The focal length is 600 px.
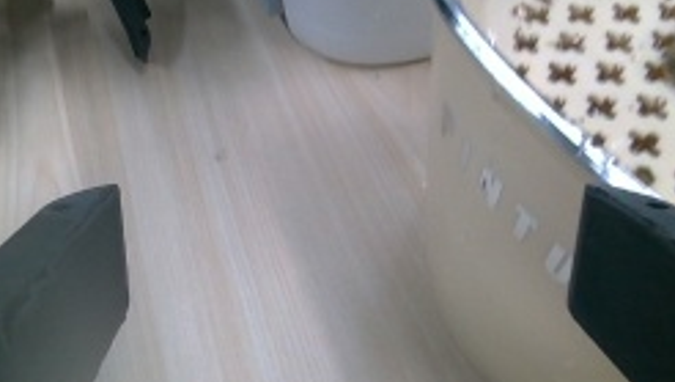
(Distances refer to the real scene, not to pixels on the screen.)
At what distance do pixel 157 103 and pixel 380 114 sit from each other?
4.16 inches

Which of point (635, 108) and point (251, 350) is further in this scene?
point (251, 350)

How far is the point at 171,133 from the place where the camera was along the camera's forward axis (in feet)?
0.886

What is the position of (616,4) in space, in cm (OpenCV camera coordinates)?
(7.3, -4.9, 16.1)

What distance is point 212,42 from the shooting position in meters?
0.300

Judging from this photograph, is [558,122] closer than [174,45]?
Yes

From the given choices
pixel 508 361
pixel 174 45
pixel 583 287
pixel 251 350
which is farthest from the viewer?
pixel 174 45

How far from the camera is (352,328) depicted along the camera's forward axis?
0.220 meters

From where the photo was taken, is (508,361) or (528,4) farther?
(508,361)

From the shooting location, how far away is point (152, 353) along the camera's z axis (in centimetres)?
21.5

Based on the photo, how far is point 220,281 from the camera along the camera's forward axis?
23.0cm

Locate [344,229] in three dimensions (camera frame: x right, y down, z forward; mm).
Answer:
(2, 15, 241)

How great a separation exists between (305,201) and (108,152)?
3.75 inches

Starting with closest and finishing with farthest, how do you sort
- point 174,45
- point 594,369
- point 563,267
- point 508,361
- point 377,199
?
point 563,267
point 594,369
point 508,361
point 377,199
point 174,45

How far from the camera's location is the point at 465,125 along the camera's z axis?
0.138 meters

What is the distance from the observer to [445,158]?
6.25 inches

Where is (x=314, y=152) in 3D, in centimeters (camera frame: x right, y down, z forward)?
(-1.1, -1.7, 26.2)

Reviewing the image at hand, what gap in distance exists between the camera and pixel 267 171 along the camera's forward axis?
25.8 centimetres

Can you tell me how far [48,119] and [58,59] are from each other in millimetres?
41

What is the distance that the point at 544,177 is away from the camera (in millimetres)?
117

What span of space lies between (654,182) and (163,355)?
0.550 feet

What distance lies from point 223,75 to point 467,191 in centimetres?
17.3

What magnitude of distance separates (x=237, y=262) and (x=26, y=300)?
0.558ft
